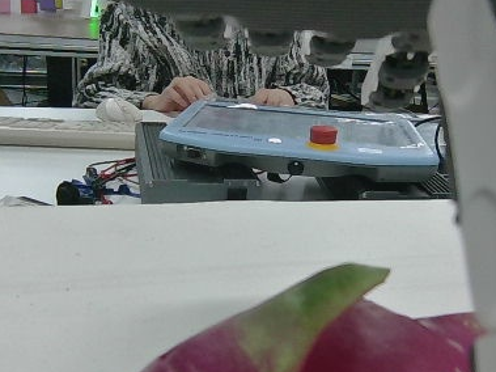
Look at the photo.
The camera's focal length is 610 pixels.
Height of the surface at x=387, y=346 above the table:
9.6cm
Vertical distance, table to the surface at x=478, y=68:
17.6cm
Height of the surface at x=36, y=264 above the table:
0.0cm
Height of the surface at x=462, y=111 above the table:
17.1cm
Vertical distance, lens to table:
18.5cm
